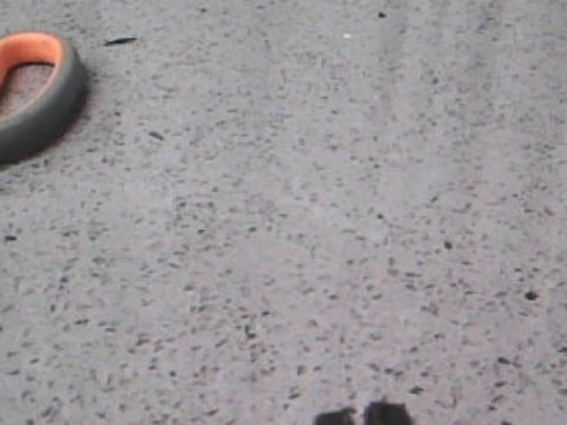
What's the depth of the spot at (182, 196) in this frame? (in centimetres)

24.3 centimetres

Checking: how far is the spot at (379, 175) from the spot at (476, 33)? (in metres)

0.112 metres

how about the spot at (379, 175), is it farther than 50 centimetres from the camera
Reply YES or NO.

NO

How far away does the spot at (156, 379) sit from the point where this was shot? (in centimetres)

18.6 centimetres

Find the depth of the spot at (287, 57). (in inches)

12.4 inches

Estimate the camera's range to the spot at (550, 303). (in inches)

7.9 inches

